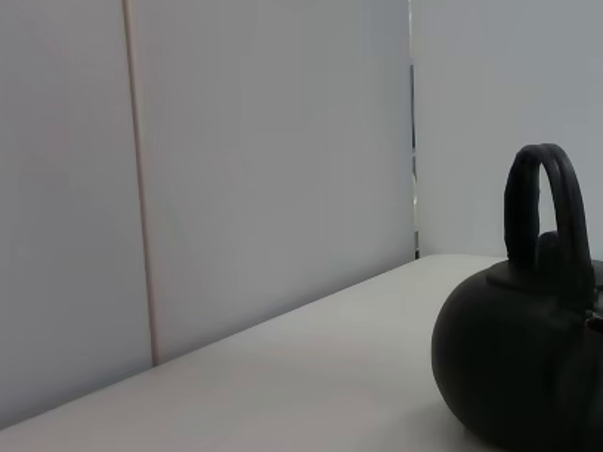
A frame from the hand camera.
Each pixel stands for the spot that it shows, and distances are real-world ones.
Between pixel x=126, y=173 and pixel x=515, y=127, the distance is 425 millimeters.
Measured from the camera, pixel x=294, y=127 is 770 millimeters away.
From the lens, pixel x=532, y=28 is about 851 millimeters away.
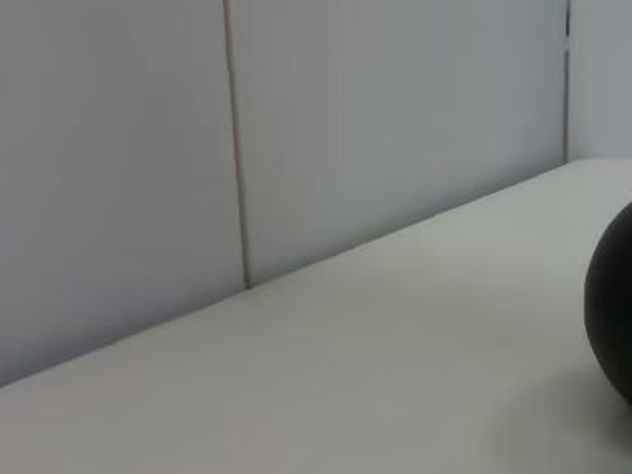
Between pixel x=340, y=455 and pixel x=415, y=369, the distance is 85 millimeters.
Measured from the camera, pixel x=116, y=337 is 511 millimeters away.
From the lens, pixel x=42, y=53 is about 455 millimeters away.
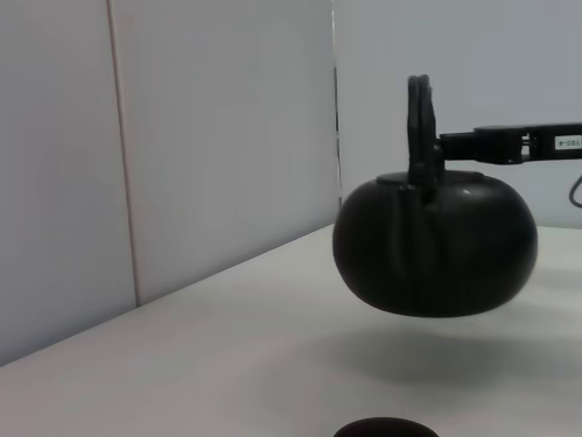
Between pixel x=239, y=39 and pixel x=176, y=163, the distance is 165 millimeters.
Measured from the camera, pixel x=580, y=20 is 773 millimeters away.
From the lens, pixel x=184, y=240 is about 701 millimeters away.
